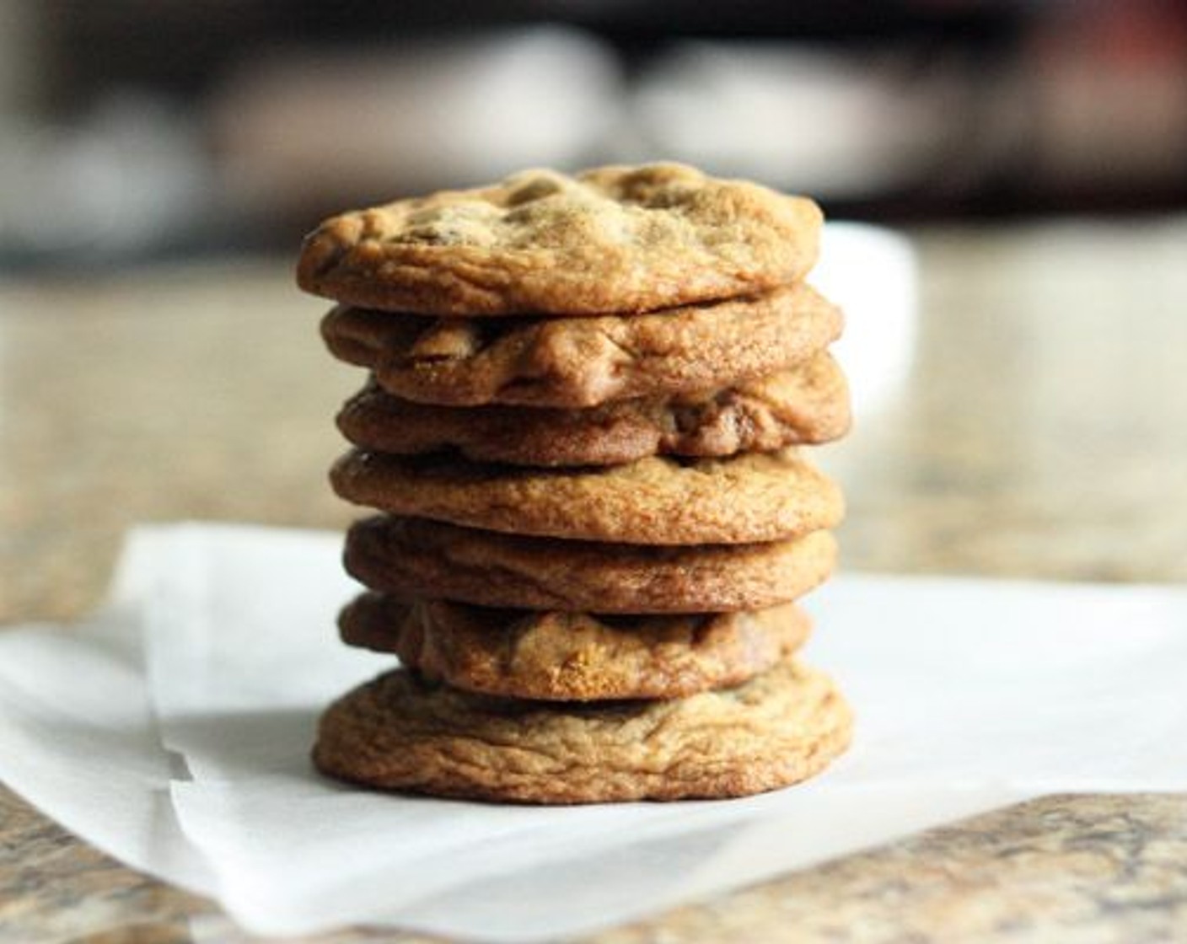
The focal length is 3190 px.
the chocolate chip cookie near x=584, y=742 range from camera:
486 millimeters
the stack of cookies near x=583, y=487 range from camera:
477 millimeters
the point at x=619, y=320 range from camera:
474 millimeters
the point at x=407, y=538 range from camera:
500 millimeters
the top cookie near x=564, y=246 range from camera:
476 millimeters
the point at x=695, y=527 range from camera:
477 millimeters
